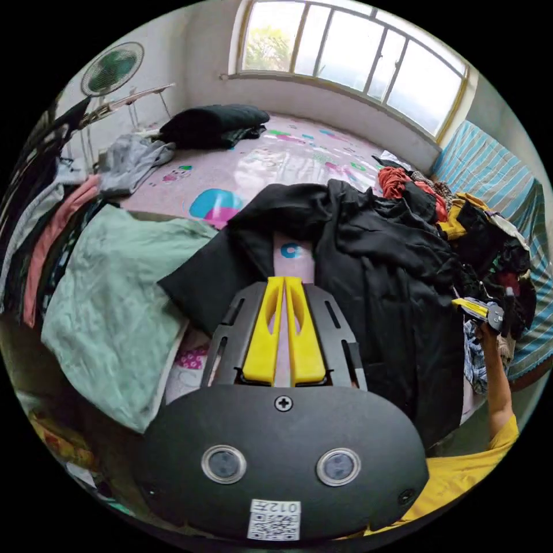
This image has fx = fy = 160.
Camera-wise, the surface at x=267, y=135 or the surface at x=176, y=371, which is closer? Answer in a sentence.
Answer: That's the surface at x=176, y=371.
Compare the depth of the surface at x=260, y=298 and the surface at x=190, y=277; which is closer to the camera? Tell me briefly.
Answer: Going with the surface at x=260, y=298.
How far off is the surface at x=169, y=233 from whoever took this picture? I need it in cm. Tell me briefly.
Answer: Somewhere near 25.1 centimeters.
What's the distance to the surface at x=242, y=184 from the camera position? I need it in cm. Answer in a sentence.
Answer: It's about 45.0 centimeters away.
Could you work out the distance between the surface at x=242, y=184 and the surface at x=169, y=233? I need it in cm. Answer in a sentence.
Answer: I'd say 30.6 centimeters.
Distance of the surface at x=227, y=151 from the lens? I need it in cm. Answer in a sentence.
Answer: It's about 55.7 centimeters away.
